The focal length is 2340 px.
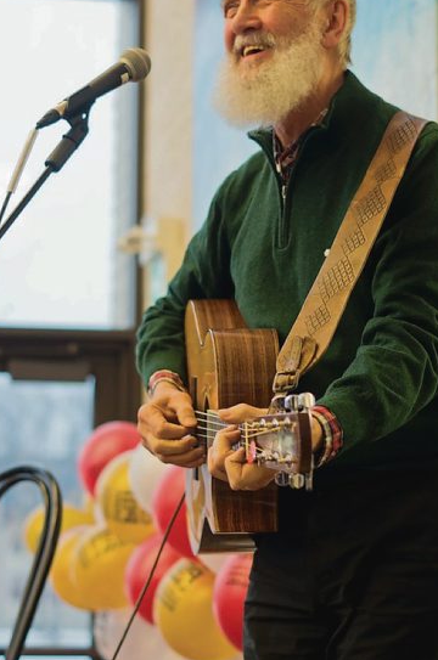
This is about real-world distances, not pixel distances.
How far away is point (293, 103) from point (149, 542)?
134 inches

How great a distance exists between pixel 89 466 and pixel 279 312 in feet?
13.4

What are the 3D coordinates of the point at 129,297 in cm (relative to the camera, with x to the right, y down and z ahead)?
(-37, -14, 979)

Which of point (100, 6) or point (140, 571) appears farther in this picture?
point (100, 6)

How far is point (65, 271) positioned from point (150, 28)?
1194 millimetres

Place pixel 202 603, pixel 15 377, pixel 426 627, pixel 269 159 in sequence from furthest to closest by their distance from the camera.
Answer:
pixel 15 377 → pixel 202 603 → pixel 269 159 → pixel 426 627

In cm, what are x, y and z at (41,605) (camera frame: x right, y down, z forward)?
(-69, 108, 916)

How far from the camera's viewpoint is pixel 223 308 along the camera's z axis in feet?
12.4

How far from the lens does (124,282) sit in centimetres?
983

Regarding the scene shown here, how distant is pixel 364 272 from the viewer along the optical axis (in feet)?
10.1

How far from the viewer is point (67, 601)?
24.3 ft

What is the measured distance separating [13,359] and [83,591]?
238cm

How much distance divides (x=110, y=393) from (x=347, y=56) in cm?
600

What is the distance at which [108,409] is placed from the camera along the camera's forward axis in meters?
9.46

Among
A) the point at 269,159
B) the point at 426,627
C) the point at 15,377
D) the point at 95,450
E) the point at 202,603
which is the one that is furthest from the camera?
the point at 15,377

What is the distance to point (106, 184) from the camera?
10.00m

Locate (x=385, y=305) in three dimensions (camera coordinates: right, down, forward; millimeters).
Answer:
(206, -30, 2912)

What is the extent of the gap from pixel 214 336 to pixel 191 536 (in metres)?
0.61

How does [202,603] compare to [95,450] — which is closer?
[202,603]

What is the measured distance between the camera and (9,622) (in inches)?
360

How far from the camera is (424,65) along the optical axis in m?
4.55

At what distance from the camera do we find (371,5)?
5.08m

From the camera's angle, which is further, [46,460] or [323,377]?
[46,460]
